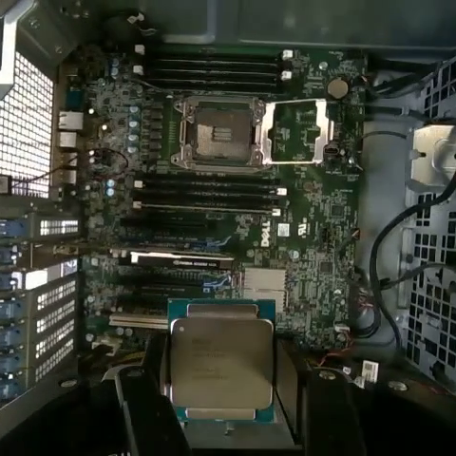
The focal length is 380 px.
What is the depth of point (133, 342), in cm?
39.7
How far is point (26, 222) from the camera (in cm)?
28.7
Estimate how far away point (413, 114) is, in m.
0.389
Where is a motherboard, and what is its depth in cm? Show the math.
Position in the image: (216, 190)
Endpoints: (79, 199), (358, 194)
Apparent size = √((358 - 79)² + (199 - 194)²) = 279 px
Actual size ≈ 29.1 cm
Depth = focal length × actual size / apparent size = 380 × 29.1 / 279 = 39.6 cm
